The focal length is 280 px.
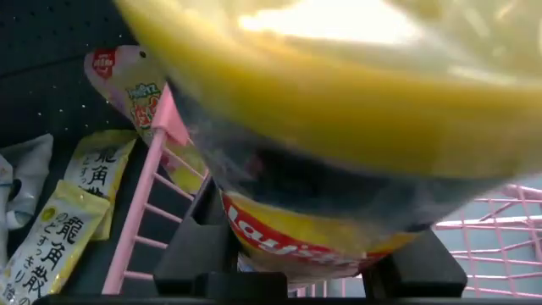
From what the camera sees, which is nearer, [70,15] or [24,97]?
[70,15]

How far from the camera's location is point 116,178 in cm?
44.9

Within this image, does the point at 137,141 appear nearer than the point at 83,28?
No

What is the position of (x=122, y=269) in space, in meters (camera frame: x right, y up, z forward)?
(-0.080, -0.063, 0.151)

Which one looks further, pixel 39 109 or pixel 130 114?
pixel 39 109

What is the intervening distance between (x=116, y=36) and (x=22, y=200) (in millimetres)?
370

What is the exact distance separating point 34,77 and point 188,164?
0.887 ft

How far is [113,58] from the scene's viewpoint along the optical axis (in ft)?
0.998

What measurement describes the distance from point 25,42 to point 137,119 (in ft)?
0.537

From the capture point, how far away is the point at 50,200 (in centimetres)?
46.1

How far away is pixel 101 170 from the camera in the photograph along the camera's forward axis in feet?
1.509

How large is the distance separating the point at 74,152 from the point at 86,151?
0.183ft

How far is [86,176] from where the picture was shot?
0.465m

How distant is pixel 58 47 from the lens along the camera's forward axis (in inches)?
13.31

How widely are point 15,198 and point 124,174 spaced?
0.197 metres

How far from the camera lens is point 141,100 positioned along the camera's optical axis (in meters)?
0.314

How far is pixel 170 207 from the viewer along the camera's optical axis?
41.1 cm

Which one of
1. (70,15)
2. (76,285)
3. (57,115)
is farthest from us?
(57,115)

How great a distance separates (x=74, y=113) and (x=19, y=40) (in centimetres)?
16.3

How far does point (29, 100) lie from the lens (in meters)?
0.448

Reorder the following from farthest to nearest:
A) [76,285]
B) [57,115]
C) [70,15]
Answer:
[57,115]
[76,285]
[70,15]

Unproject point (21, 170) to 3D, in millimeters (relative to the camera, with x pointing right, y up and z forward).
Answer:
(-446, -29, 498)

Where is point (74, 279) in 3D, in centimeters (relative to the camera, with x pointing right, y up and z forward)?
(-28.2, -17.9, 40.0)
